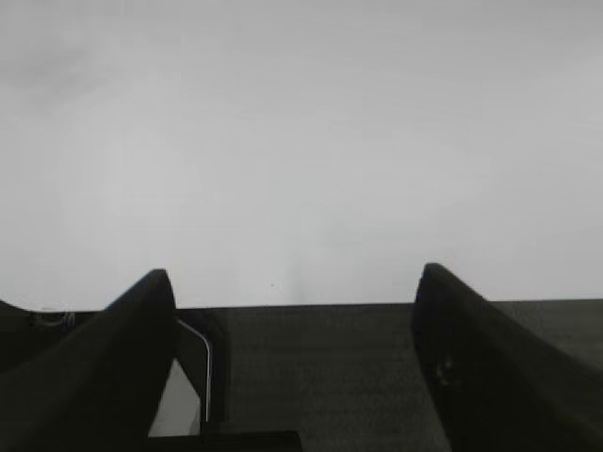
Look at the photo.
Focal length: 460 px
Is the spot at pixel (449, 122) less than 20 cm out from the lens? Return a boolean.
False
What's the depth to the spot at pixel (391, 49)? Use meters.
The camera is 0.295 m from the spot at pixel (391, 49).
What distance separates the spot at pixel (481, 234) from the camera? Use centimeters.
Estimated at 29.6 cm.
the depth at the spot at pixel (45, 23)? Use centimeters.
The depth is 27.4 cm.
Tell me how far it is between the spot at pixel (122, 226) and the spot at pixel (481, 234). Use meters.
Just about 0.221 m.
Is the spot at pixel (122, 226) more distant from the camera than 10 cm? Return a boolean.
True
